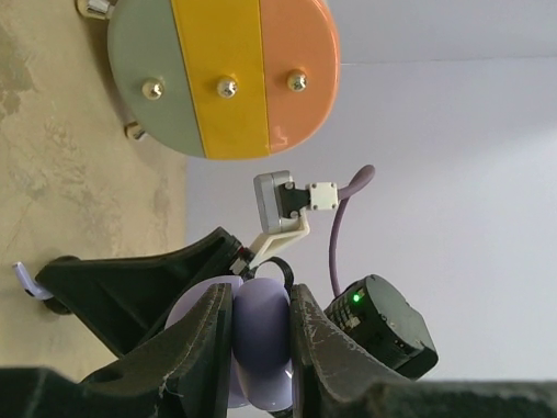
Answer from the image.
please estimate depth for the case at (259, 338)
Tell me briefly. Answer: I'd say 0.133 metres.
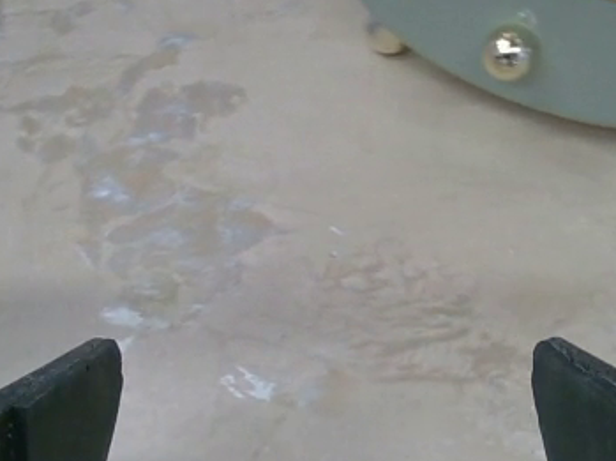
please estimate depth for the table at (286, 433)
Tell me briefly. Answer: I'd say 0.288 metres.
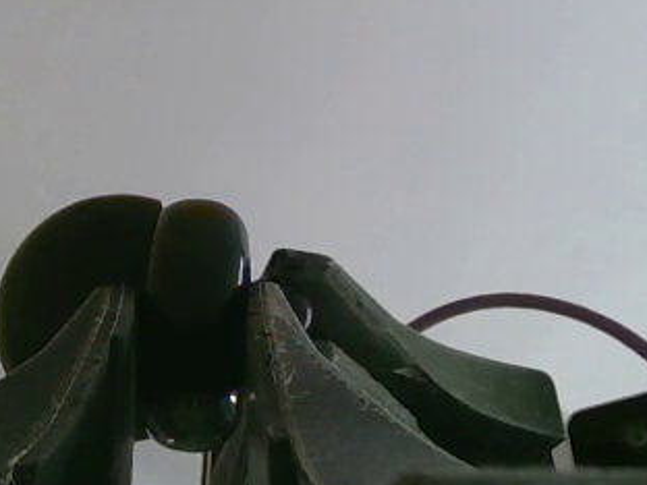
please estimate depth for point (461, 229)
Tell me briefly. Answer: I'd say 0.850 metres.
